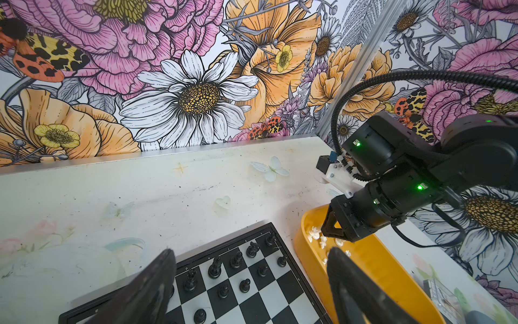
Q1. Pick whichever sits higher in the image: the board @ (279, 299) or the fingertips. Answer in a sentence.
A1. The fingertips are higher in the image.

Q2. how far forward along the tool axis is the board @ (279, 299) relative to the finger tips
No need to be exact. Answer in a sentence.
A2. The fingertips would draw level with the board @ (279, 299) after a forward move of 10 centimetres.

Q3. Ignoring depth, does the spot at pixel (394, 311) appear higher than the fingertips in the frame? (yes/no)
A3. No.

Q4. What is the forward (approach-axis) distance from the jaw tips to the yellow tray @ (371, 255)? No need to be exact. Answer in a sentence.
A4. Counting only the direction the gripper points, the yellow tray @ (371, 255) is ahead of the jaw tips by 19 centimetres.

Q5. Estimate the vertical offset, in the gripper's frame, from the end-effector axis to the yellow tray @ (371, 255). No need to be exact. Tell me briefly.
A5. It's 25 centimetres down.

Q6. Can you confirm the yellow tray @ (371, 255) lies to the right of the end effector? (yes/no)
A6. Yes.

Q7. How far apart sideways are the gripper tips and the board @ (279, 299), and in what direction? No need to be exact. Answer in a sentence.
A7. The left/right gap between the gripper fingers and the board @ (279, 299) measures 4 centimetres right.

